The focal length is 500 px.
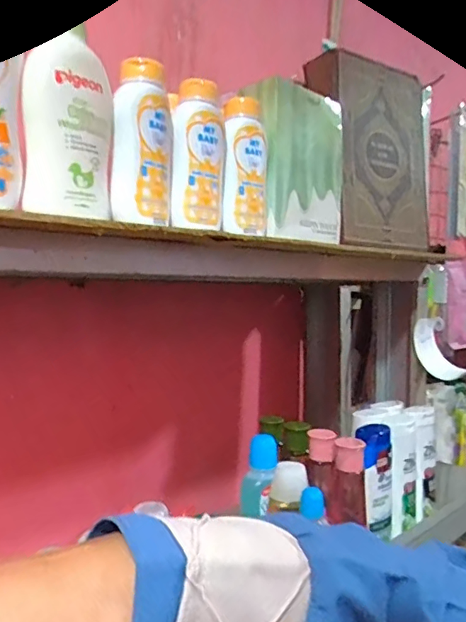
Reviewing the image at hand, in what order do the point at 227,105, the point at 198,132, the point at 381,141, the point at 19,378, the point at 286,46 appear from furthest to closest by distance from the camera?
the point at 286,46, the point at 381,141, the point at 19,378, the point at 227,105, the point at 198,132

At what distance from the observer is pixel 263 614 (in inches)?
7.72

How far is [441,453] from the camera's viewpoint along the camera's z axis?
3.349 ft

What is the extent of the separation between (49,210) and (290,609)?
0.880ft

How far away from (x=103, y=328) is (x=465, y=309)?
715 millimetres

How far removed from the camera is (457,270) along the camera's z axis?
0.97 m

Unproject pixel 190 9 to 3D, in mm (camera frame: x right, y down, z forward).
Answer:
(-56, -400, 661)

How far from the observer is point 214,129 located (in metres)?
0.40

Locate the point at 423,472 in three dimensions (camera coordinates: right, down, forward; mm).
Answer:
(232, 196, 607)

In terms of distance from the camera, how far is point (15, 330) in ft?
1.67

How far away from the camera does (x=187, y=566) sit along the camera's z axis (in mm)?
180

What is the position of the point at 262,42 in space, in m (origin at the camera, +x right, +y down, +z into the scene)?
(0.044, -0.400, 0.741)

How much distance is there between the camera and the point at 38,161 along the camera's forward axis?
0.33 m

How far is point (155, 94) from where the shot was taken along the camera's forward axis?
0.36 meters

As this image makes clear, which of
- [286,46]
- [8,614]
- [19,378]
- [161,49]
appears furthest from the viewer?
[286,46]

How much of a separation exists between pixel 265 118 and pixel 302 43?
37.9cm

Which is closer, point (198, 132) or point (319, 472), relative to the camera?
point (198, 132)

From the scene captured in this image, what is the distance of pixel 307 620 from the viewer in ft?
0.67

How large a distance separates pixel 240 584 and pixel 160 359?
438 millimetres

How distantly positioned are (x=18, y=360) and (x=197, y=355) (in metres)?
0.23

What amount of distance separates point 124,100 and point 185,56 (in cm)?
37.6

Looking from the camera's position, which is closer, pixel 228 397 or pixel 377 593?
pixel 377 593

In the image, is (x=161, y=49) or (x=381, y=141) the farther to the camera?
(x=161, y=49)
